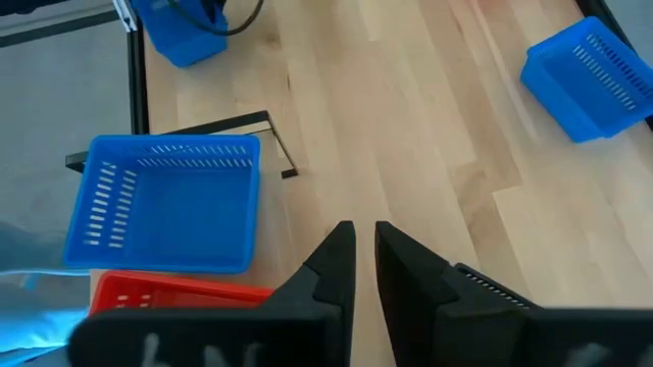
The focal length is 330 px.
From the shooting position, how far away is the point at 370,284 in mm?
434

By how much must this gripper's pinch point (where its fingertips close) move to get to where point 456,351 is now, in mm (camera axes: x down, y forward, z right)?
(9, -57, 10)

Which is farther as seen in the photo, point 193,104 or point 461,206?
point 193,104

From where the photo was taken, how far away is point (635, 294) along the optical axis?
411 millimetres

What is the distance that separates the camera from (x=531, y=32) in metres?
0.524

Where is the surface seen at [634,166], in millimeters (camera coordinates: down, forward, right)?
(-20, 452, 427)

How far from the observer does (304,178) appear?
0.482m

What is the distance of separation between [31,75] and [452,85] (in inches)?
76.95

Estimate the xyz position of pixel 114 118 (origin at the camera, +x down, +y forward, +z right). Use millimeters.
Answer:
(-277, 1458, -939)

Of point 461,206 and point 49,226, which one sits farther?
point 49,226

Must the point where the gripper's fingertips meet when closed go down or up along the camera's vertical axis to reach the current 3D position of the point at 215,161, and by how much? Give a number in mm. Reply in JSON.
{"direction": "up", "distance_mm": 37}

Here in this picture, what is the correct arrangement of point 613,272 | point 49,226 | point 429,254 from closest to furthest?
point 429,254 → point 613,272 → point 49,226

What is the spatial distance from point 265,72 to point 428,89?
0.261 m

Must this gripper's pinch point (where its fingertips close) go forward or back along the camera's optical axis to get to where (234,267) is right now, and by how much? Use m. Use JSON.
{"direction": "forward", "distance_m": 0.147}

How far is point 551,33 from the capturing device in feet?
1.708

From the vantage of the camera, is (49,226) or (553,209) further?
(49,226)

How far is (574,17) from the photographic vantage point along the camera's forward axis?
0.525m

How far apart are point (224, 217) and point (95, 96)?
1.592 m

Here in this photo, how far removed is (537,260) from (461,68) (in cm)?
30.0

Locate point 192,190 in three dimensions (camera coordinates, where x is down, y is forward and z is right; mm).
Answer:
(9, 324, -131)

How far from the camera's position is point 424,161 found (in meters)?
0.477

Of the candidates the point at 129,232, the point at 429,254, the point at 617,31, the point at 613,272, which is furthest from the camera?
the point at 617,31

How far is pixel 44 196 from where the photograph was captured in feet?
4.516

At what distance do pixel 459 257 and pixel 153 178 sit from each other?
0.381m

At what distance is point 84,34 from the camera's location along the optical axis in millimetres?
1616

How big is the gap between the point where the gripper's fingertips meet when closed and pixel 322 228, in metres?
0.354

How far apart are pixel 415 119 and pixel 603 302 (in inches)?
13.23
